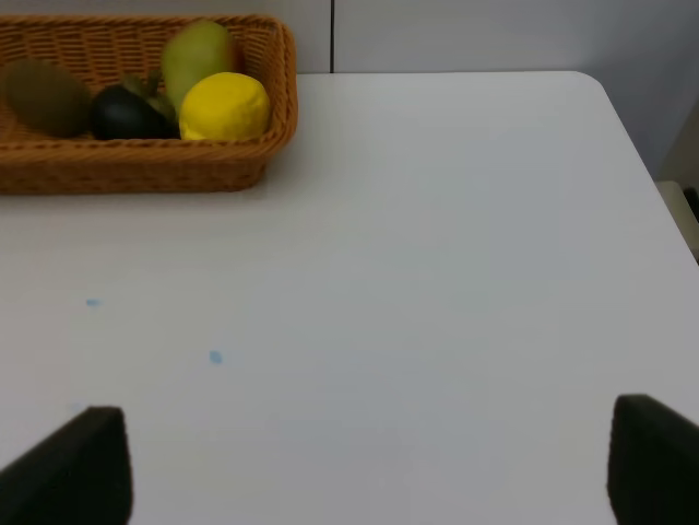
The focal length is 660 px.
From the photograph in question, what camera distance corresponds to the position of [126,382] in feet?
1.379

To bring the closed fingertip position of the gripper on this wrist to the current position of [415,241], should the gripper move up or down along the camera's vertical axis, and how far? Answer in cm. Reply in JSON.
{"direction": "up", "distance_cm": 5.1}

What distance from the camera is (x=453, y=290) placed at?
0.480 metres

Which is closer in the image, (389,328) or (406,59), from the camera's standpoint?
(389,328)

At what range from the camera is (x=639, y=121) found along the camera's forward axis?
0.737 m

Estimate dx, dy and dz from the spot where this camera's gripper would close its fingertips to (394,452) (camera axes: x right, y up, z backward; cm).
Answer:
(2.2, -7.9, -27.2)

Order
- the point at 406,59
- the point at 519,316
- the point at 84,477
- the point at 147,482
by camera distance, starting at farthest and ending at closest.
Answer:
the point at 406,59 > the point at 519,316 > the point at 147,482 > the point at 84,477

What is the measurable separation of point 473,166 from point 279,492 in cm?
33.2

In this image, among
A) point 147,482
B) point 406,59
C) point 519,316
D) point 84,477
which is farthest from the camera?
point 406,59

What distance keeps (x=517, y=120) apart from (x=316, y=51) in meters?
0.209

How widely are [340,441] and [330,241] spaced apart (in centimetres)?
17.0

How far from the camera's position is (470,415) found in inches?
16.15

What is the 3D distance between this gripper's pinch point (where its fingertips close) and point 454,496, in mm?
279

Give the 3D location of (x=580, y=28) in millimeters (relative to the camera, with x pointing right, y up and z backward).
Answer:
(227, 234, -652)

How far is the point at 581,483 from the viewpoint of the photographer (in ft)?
1.254

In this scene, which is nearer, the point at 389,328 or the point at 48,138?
the point at 389,328

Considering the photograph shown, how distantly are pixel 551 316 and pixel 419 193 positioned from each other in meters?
0.154

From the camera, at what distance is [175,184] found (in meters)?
0.527

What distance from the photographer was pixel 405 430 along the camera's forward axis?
402 millimetres

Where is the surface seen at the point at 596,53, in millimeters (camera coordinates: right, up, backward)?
(250, 217, -672)

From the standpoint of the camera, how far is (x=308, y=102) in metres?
0.639

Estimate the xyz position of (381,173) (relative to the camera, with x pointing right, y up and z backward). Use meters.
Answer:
(0.028, 0.081, -0.569)

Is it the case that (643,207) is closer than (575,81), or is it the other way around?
(643,207)

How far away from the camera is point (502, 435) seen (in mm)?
401

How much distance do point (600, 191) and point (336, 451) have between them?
326mm

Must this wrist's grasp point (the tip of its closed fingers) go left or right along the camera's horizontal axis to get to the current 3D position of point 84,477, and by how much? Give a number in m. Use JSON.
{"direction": "left", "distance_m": 0.045}

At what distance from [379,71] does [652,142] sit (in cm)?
33.0
